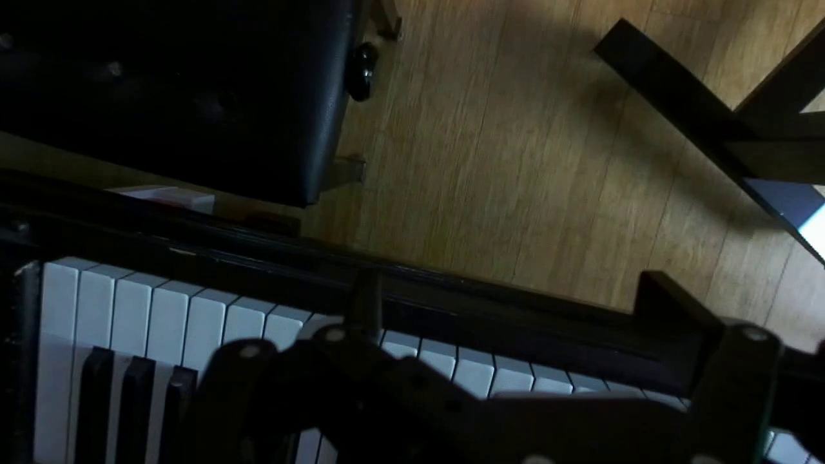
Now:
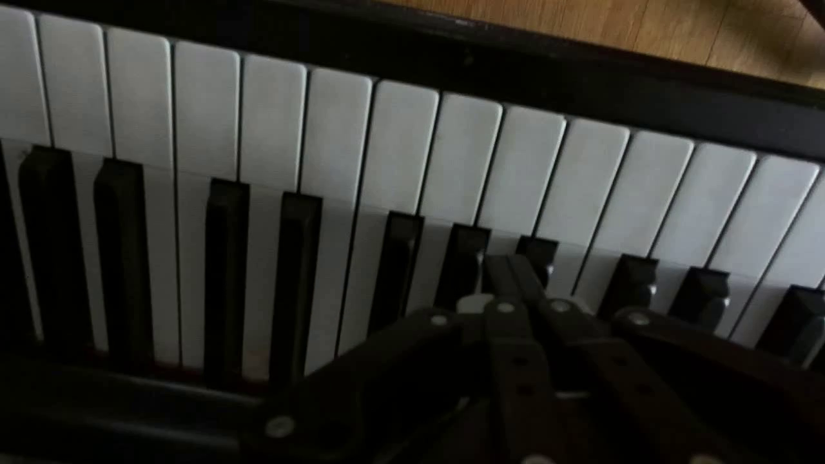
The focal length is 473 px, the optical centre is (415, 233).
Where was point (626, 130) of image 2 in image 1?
[492, 367]
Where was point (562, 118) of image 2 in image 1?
[453, 358]
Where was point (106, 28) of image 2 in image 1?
[189, 294]
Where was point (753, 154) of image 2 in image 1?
[570, 386]
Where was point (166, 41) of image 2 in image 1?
[223, 306]
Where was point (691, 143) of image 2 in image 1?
[532, 377]
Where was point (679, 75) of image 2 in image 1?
[531, 328]
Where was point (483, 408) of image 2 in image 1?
on the gripper
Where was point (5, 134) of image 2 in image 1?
[118, 349]
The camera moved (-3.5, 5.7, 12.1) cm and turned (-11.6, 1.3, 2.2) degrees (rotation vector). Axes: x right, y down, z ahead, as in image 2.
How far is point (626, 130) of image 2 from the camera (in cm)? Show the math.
In image 1: (492, 367)
Lens distortion: small
Without the rotation = (492, 367) rotated by (11.6, -1.3, -2.2) degrees = (482, 265)
Parallax in x = 482 - 626 = -144 px
Pixels from centre = 482 - 415 = 67 px
Depth = (focal length * move right - pixels from centre * move ahead) / parallax = (473 * (-3.5) - 67 * 12.1) / (-144) = (-1655.5 - 810.7) / (-144) = -2466.2 / (-144) = 17.1 cm
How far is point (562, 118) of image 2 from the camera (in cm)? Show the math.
In image 1: (453, 358)
Lens distortion: small
Without the rotation = (453, 358) rotated by (11.6, -1.3, -2.2) degrees = (444, 258)
Parallax in y = 258 - 118 = 140 px
Pixels from centre = 258 - 233 = 25 px
Depth = (focal length * move down - pixels from centre * move ahead) / parallax = (473 * 5.7 - 25 * 12.1) / 140 = (2696.1 - 302.5) / 140 = 2393.6 / 140 = 17.1 cm
